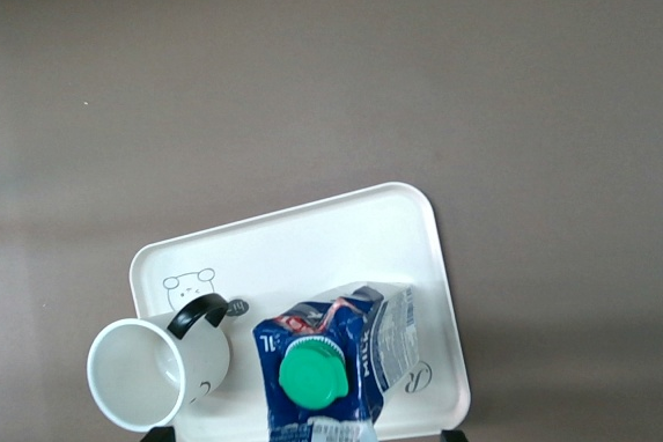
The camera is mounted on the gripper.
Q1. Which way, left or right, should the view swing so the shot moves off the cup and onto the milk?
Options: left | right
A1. right

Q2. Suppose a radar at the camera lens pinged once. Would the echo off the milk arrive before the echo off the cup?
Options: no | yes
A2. yes

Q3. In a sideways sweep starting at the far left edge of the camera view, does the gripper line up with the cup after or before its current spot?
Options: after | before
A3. before

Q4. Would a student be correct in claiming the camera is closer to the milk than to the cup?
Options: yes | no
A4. yes

